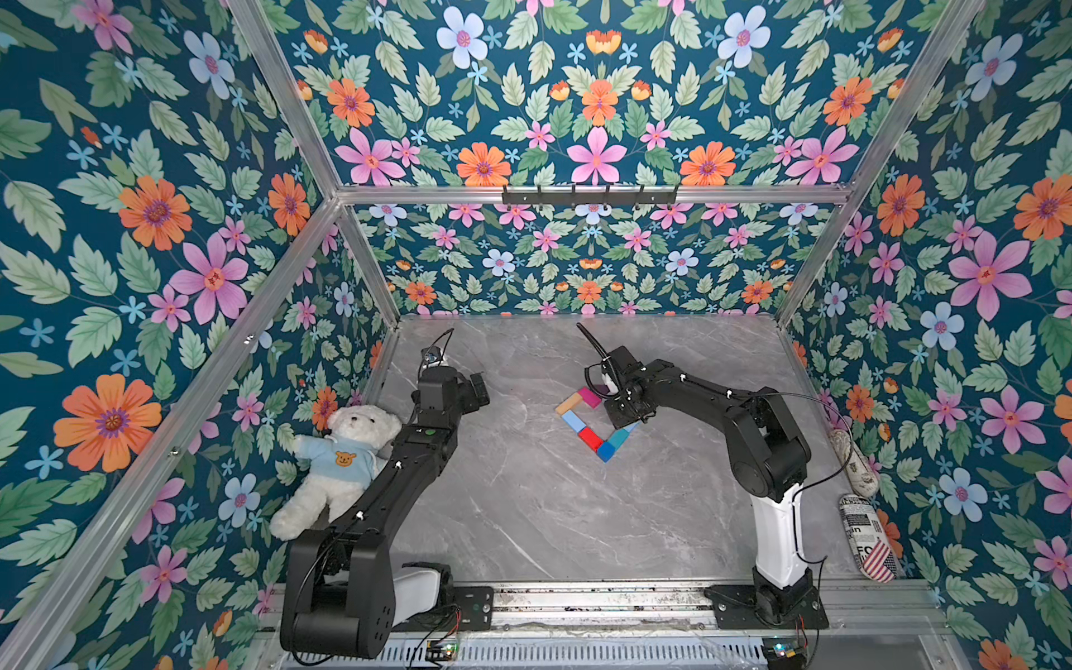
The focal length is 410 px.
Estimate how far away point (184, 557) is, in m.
0.607
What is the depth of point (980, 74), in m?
0.678
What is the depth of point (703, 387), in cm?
64.2
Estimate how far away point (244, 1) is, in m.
0.671
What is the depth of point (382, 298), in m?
1.187
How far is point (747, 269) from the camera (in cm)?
113.7
